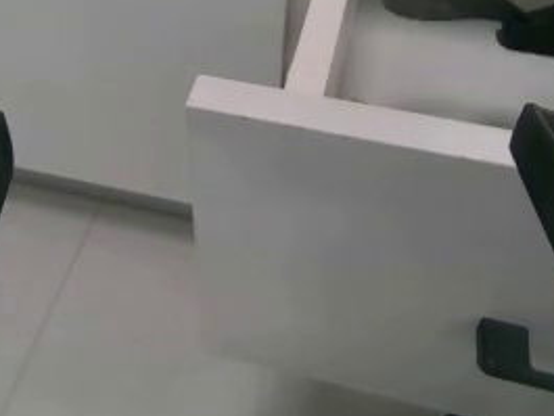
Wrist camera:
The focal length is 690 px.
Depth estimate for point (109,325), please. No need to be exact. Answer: 29 in.
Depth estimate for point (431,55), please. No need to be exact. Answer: 21 in.
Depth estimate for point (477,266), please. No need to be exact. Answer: 12 in.
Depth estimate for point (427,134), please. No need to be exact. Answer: 10 in.
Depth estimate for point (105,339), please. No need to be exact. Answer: 28 in.
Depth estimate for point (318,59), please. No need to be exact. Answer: 13 in.
